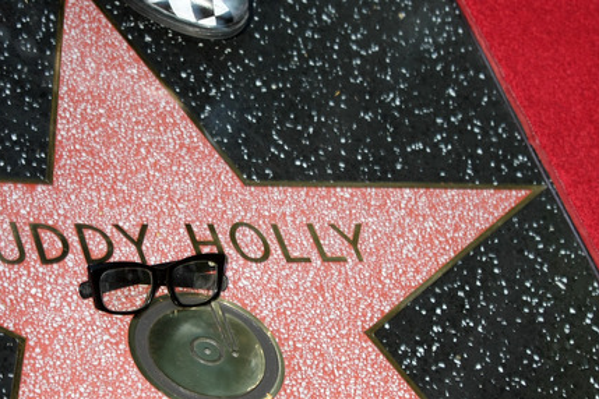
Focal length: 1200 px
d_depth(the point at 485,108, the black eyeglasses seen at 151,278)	28 cm
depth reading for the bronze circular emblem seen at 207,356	116 cm
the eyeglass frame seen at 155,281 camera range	115 cm
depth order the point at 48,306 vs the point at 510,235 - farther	the point at 510,235
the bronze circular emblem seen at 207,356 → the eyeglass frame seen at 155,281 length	9 cm
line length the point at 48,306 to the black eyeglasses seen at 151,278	10 cm
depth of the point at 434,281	129 cm
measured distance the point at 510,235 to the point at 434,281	12 cm
